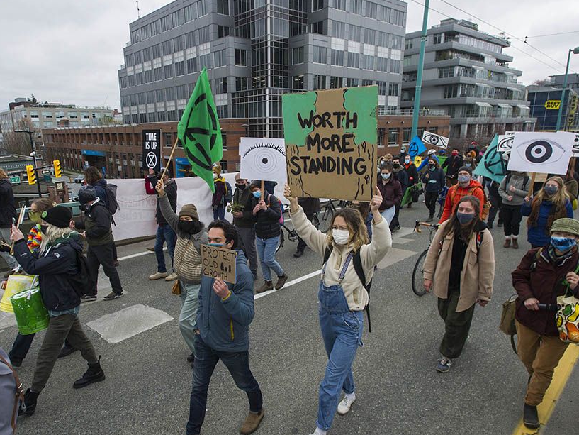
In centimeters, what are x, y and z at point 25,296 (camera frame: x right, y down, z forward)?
(-256, 77, 350)

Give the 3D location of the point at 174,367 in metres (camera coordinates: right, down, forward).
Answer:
(-1.31, 1.70, 4.17)

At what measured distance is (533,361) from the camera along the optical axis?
3.44 m

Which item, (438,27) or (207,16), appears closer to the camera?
(207,16)

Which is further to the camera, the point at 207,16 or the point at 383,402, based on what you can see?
the point at 207,16

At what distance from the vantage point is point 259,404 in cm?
332

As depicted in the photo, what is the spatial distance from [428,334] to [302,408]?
217 centimetres

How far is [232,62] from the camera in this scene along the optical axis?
48982mm

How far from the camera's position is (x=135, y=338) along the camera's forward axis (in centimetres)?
478

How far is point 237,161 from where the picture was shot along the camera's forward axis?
1798 inches

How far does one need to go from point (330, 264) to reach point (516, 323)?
2.05 m

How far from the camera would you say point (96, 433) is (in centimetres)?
328

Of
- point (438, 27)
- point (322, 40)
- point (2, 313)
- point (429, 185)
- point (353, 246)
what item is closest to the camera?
point (353, 246)

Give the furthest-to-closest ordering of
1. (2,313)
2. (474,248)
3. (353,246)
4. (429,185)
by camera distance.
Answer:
1. (429,185)
2. (2,313)
3. (474,248)
4. (353,246)

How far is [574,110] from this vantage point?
26.8m

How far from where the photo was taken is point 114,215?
27.8ft

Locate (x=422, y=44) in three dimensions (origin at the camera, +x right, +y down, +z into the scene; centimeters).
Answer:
(515, -670, 1396)

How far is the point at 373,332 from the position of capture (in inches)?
194

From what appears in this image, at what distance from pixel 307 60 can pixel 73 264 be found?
48774 millimetres

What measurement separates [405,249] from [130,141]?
213 ft

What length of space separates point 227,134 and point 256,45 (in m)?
14.3

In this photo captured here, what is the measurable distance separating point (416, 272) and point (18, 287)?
5.39 m

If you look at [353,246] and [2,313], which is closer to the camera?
[353,246]
